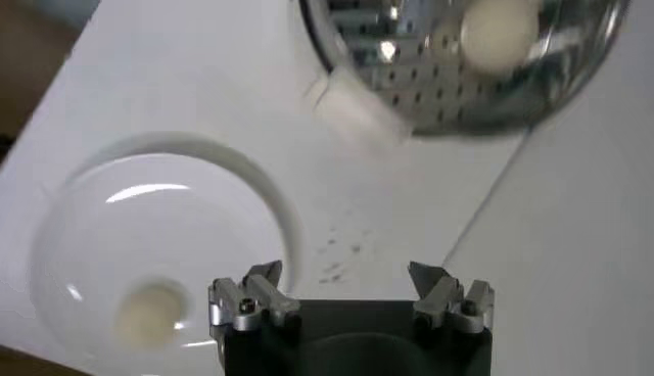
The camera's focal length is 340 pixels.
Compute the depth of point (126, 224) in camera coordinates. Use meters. 0.437
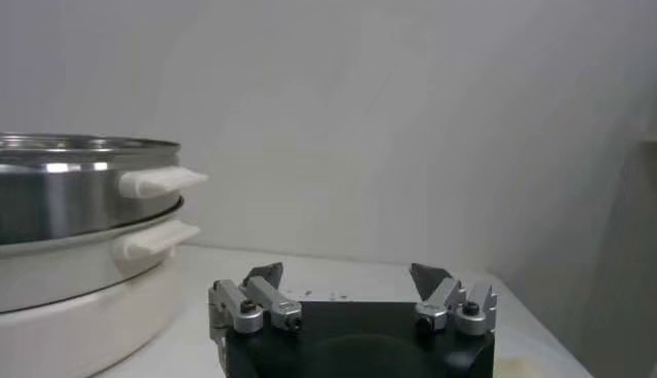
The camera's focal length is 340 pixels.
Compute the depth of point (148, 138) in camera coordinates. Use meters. 0.674
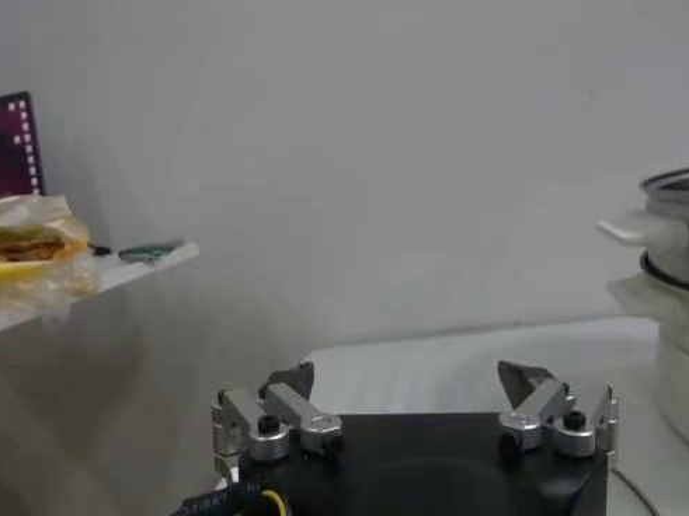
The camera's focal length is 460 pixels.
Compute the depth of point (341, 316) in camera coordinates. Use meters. 0.756
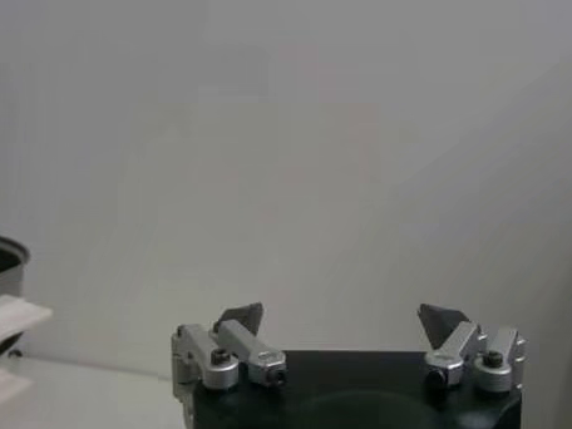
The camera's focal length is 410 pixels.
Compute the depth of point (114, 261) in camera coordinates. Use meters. 0.654
